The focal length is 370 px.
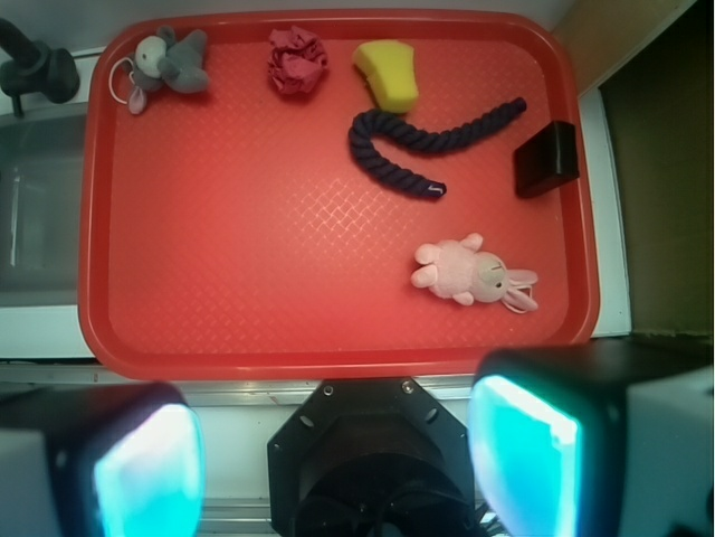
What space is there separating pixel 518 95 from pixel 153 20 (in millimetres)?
325

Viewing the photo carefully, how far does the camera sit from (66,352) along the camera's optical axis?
0.286m

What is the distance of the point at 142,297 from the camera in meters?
0.288

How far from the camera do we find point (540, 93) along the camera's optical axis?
0.315m

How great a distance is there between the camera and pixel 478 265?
10.50 inches

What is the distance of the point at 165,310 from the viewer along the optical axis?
288 millimetres

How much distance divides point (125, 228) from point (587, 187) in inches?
14.81

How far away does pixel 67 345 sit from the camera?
0.942 feet

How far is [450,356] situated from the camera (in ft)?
0.935

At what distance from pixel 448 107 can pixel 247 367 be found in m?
0.269

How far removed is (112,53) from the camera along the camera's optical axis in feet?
0.967

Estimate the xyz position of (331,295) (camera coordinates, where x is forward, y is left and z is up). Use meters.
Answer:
(0.294, 0.007, -0.018)

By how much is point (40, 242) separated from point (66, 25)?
0.630ft

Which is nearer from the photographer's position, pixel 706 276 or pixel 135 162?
pixel 706 276

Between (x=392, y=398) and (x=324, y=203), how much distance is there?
0.161 meters

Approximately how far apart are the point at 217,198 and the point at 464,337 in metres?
0.229

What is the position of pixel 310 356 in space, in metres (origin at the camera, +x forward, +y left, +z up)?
(0.286, 0.023, -0.064)

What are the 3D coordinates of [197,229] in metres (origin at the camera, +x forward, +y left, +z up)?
(0.295, 0.114, 0.035)

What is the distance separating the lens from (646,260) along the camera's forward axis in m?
0.287

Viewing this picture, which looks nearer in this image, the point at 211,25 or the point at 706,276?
the point at 706,276
